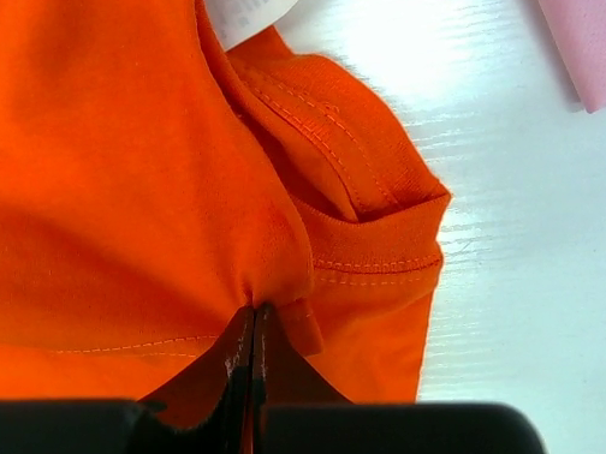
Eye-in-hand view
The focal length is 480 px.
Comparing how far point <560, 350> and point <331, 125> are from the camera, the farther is point <560, 350>.
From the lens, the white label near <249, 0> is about 13.6 cm away.
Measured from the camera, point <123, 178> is 14.6 cm away.
